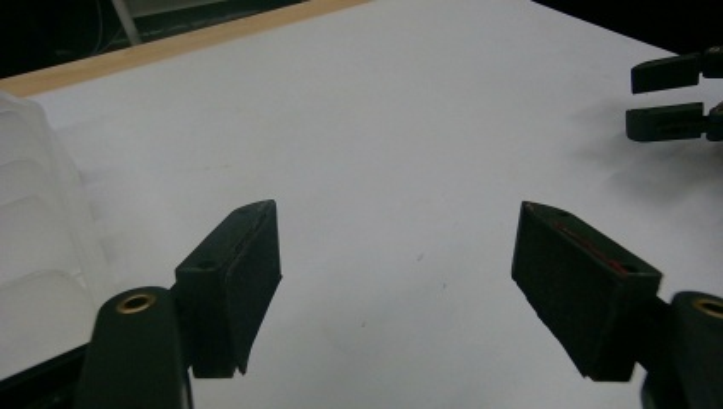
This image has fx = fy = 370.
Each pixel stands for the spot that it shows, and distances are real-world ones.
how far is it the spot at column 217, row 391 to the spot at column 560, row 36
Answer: around 47.1 centimetres
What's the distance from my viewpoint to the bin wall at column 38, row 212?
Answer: around 17.1 centimetres
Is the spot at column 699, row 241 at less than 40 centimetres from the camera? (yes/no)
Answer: yes
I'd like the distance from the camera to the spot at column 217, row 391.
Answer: around 17.1 centimetres
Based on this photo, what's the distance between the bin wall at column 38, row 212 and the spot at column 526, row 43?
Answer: around 44.3 centimetres
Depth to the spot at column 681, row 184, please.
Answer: around 26.4 centimetres
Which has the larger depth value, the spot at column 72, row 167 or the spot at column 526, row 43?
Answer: the spot at column 526, row 43
